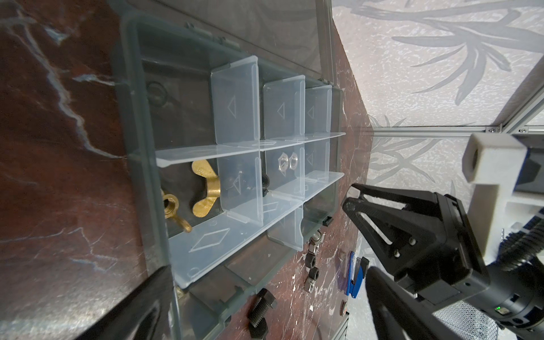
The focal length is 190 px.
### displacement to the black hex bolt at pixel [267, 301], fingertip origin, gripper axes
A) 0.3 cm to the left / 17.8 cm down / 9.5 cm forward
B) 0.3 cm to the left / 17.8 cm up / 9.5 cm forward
A) 0.3 cm to the left / 17.8 cm down / 9.5 cm forward

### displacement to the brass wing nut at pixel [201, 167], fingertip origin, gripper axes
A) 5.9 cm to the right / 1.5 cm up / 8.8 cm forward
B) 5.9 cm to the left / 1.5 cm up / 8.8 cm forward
B) 5.9 cm to the left / 1.5 cm up / 8.8 cm forward

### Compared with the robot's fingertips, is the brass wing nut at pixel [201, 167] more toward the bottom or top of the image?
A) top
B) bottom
A) top

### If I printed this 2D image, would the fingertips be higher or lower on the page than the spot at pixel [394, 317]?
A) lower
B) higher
B) higher

